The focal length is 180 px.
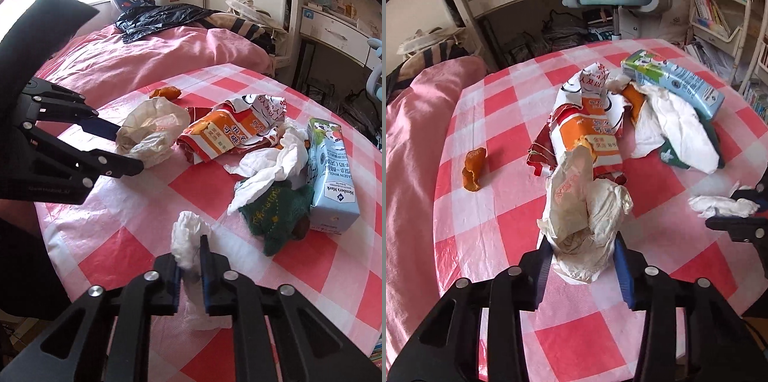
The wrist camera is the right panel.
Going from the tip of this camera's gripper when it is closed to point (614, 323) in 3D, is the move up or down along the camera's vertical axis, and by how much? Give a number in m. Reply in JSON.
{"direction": "down", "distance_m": 0.062}

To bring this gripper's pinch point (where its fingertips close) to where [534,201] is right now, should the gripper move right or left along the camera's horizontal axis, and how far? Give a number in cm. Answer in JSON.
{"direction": "left", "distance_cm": 4.0}

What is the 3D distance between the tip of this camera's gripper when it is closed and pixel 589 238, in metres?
0.03

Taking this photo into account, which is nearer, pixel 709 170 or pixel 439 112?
pixel 709 170

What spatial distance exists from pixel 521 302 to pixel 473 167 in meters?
0.15

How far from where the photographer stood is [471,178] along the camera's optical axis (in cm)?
16.2

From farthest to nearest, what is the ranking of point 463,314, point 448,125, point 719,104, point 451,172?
point 448,125 > point 451,172 > point 719,104 > point 463,314

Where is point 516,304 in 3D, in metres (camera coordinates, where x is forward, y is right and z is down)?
(0.061, -0.025, 0.046)

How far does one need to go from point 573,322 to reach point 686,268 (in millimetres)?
95

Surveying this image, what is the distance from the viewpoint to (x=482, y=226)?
152 millimetres

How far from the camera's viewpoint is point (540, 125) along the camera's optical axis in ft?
0.65

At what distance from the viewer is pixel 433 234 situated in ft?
0.51

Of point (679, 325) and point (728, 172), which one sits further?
point (728, 172)

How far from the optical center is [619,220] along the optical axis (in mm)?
106

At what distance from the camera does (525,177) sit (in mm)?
169

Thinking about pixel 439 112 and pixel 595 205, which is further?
pixel 439 112

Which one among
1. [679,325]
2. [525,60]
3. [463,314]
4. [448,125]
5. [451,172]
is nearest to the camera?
[463,314]

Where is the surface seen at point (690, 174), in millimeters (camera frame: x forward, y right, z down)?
(145, 106, -16)

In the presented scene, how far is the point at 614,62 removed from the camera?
0.800ft

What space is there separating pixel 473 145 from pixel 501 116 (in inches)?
2.15

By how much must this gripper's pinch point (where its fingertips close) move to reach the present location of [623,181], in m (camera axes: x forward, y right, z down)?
(0.018, 0.036, -0.043)

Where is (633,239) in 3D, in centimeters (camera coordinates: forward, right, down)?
(13.1, 4.3, 3.7)

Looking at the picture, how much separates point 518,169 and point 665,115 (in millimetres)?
150

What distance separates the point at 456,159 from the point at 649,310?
0.25 m

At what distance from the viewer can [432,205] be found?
0.560ft

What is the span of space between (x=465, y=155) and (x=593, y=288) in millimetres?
209

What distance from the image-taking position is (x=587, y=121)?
0.15 meters
